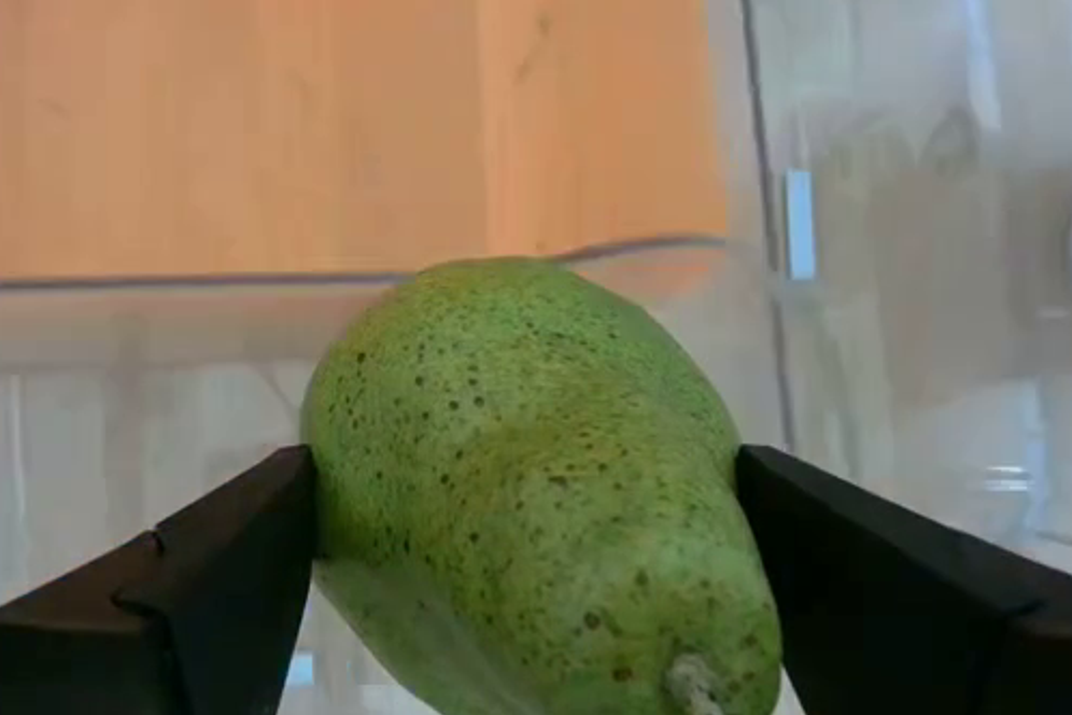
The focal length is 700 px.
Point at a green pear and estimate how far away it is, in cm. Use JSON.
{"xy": [539, 498], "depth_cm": 7.8}
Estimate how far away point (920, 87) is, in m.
0.259
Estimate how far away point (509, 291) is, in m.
0.100
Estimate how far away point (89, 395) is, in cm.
20.2
